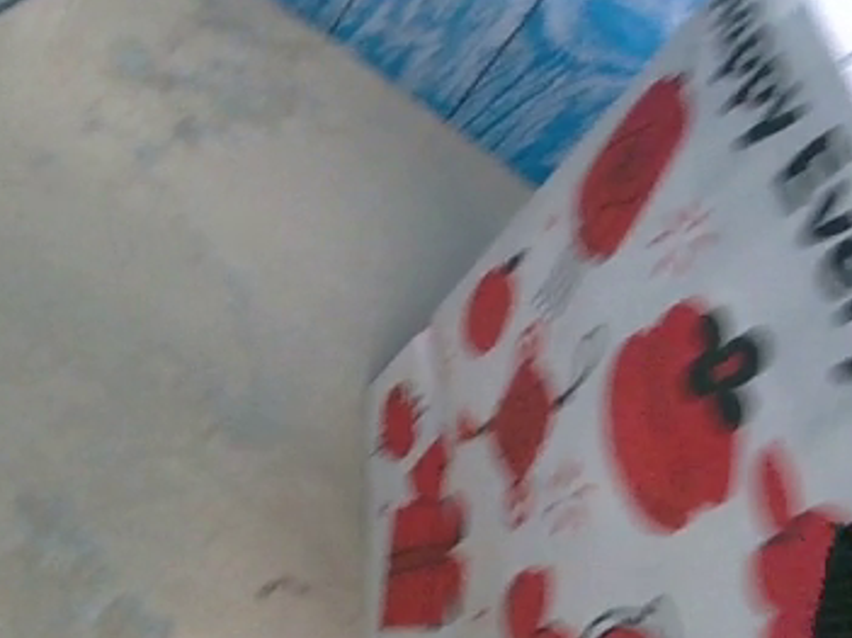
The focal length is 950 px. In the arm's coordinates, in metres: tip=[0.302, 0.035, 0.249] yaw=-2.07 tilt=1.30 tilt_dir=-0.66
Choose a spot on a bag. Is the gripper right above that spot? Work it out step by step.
Bag: pixel (828, 285)
Where the gripper would land: below the image
Gap right in the image ≈ 0.112 m
Gap up in the image ≈ 0.095 m
Image right, in the arm's axes = (cos(yaw), sin(yaw)) = (cos(-2.07), sin(-2.07)) = (-0.479, -0.878)
Image up, in the arm's axes = (-sin(yaw), cos(yaw)) = (0.878, -0.479)
Move = gap right * image right + gap up * image up = 0.112 * (-0.479, -0.878) + 0.095 * (0.878, -0.479) = (0.030, -0.144) m
New position = tip + move = (0.302, 0.035) + (0.030, -0.144) = (0.332, -0.109) m
Distance to move = sqrt(0.030^2 + (-0.144)^2) = 0.147 m
Lined up (within 0.02 m)? 0.147 >= 0.02, so no
